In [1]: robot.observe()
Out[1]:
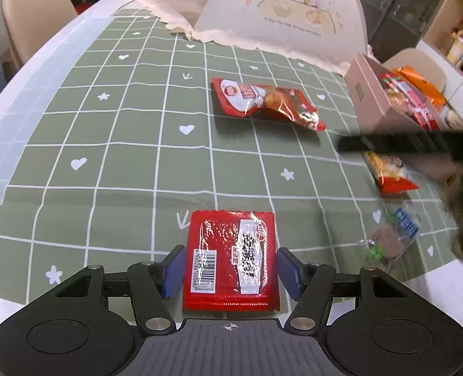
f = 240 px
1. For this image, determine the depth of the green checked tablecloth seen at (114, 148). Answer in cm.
19.9 centimeters
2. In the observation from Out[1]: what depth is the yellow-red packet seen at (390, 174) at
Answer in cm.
25.2 centimeters
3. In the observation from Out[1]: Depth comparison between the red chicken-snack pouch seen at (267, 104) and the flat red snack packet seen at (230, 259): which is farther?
The red chicken-snack pouch
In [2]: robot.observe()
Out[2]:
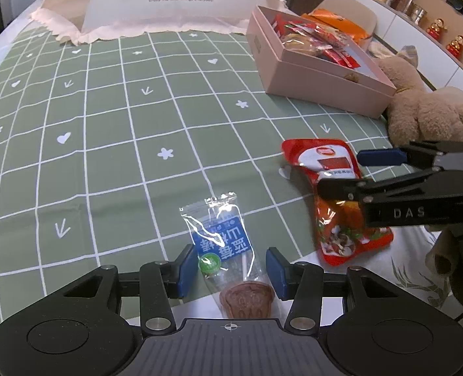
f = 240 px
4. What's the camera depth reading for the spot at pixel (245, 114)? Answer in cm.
25.9 centimeters
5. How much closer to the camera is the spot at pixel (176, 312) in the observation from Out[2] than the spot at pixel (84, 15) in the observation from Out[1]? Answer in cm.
24.3 centimeters
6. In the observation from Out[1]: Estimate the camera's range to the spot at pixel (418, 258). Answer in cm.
21.2 centimeters
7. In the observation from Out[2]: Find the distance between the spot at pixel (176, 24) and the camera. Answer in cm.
35.3 centimeters
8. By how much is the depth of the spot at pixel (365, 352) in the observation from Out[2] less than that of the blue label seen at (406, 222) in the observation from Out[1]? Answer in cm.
17.9 centimeters
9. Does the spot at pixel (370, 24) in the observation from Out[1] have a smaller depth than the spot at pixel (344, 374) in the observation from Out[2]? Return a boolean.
False
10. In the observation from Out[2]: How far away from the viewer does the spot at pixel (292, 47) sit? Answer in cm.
29.5 centimeters
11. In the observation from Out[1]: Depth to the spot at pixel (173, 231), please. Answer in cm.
17.0 centimeters
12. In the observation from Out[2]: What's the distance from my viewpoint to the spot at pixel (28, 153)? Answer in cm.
17.4 centimeters
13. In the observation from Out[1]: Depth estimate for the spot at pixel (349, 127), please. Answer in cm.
30.9 centimeters
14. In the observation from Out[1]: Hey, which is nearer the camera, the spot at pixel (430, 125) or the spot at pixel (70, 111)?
The spot at pixel (70, 111)
